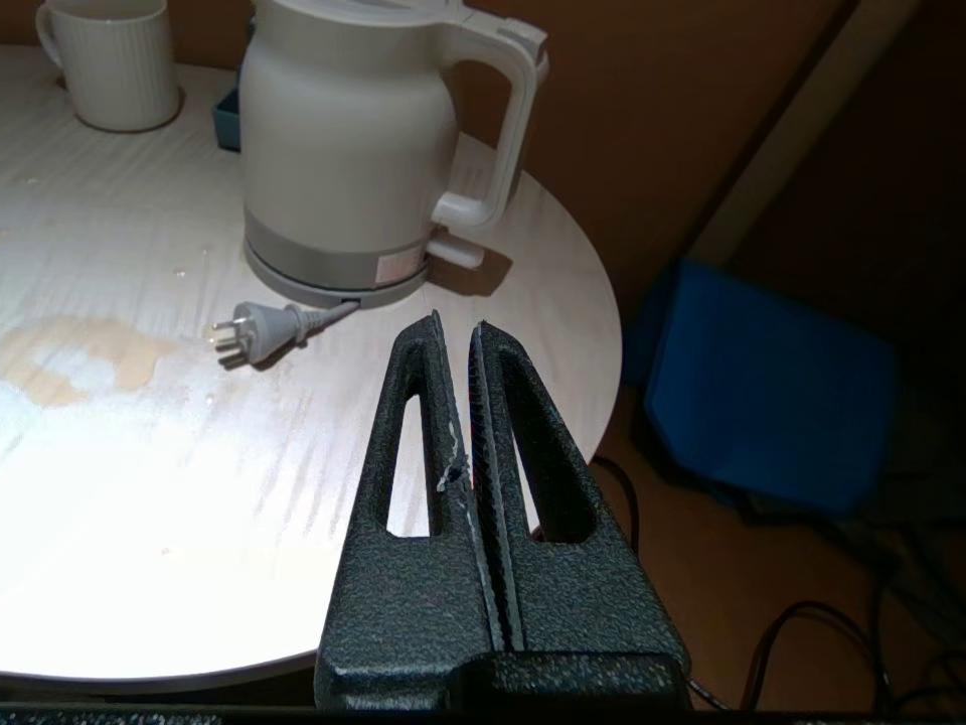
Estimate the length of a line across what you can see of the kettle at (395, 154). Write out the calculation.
True span ≈ 17.1 cm
Opposite edges: (242, 154), (521, 154)
Span in pixels = 521 - 242 = 279 px
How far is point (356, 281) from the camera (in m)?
0.429
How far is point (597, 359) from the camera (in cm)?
42.8
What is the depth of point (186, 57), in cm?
68.3
